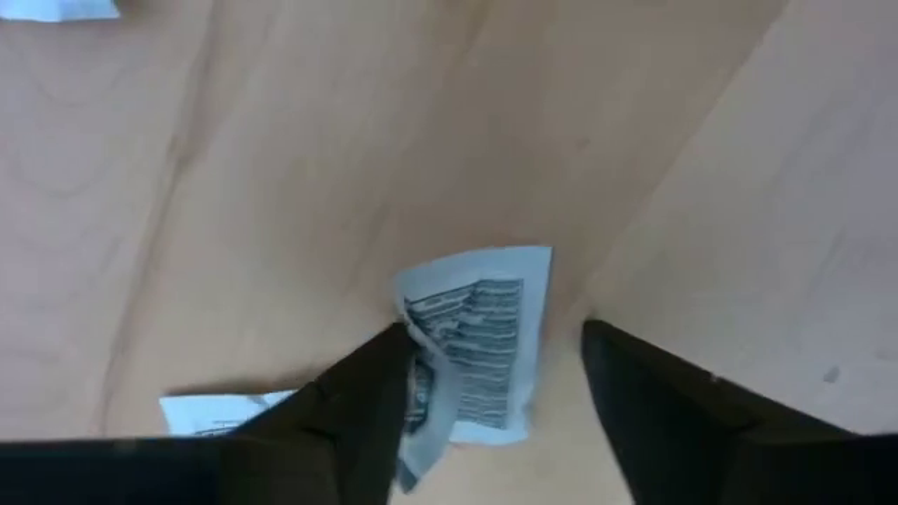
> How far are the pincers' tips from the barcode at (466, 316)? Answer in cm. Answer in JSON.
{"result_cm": 1.1}
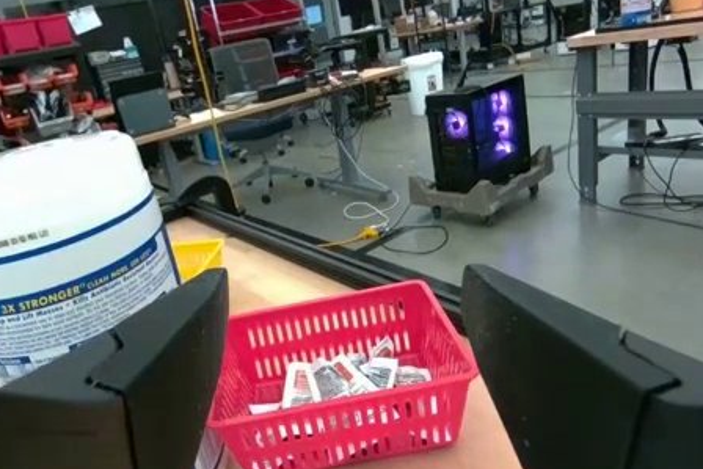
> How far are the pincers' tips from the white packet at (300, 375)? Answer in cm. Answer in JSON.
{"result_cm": 25.3}
